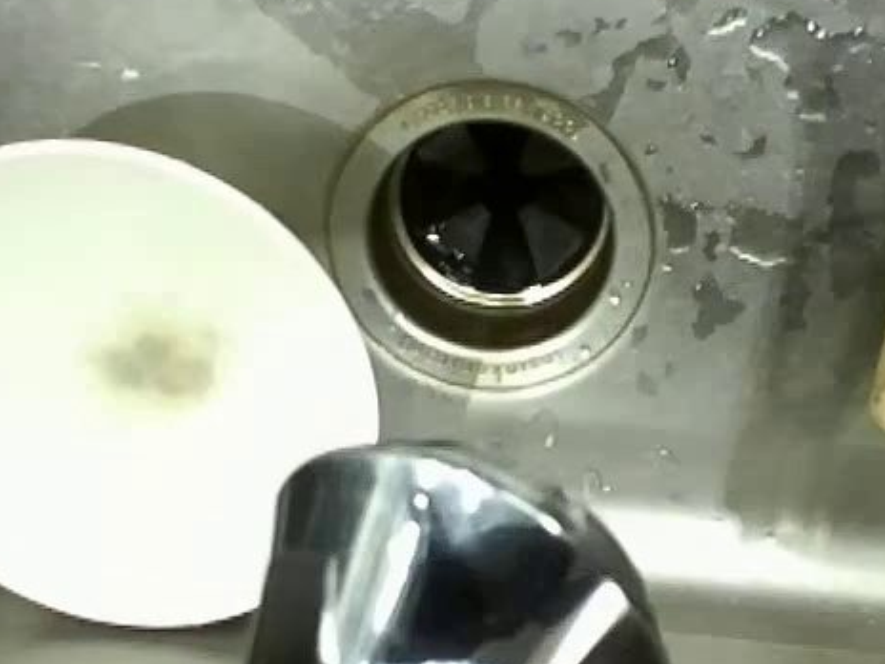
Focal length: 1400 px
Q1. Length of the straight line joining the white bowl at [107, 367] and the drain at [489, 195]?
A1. They're about 5.8 in apart.

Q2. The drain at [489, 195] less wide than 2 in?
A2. No.

